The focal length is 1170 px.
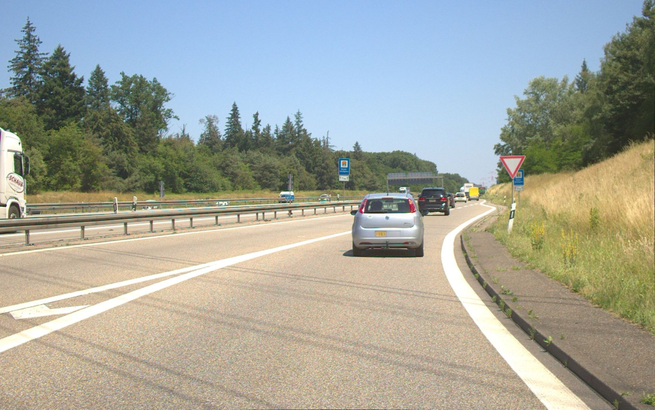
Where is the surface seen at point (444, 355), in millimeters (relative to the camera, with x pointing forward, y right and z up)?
(11059, 1130, -1454)

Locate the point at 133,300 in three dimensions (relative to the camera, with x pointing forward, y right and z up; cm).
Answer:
(1594, -262, -135)

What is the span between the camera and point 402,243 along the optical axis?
84.2ft

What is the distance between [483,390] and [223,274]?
12210mm

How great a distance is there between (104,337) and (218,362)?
84.3 inches

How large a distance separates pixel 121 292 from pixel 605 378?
32.1 ft

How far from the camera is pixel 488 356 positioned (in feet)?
36.3

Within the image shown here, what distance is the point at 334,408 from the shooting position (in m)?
8.29

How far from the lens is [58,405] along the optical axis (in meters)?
8.12

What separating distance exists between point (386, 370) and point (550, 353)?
80.4 inches

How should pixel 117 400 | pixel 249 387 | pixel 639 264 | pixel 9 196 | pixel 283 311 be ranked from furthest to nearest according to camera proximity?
1. pixel 9 196
2. pixel 639 264
3. pixel 283 311
4. pixel 249 387
5. pixel 117 400

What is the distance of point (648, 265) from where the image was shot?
17743 mm

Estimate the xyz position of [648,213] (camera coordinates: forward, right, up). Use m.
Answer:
(22.34, 6.17, -0.23)

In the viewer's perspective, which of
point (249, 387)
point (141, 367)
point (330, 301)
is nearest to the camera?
point (249, 387)

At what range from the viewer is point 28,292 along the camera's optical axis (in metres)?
17.1

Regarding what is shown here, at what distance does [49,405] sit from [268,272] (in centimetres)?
1362

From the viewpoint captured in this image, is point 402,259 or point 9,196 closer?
point 402,259

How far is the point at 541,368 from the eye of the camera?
10.3 meters

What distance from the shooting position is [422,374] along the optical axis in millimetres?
9837

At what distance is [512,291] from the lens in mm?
16546

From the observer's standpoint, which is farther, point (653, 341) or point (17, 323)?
point (17, 323)

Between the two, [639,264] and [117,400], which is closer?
[117,400]

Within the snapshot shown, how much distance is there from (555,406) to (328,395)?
1.67 metres
